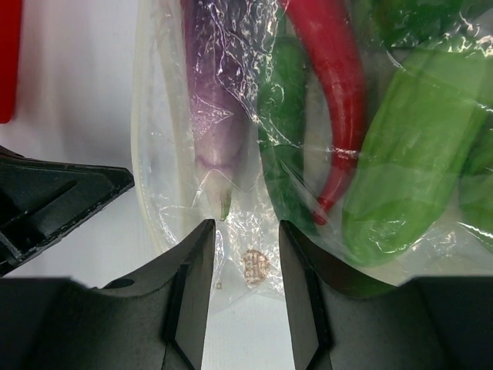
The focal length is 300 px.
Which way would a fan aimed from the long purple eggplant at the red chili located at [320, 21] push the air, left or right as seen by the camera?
right

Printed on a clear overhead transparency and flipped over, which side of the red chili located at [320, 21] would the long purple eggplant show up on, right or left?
right

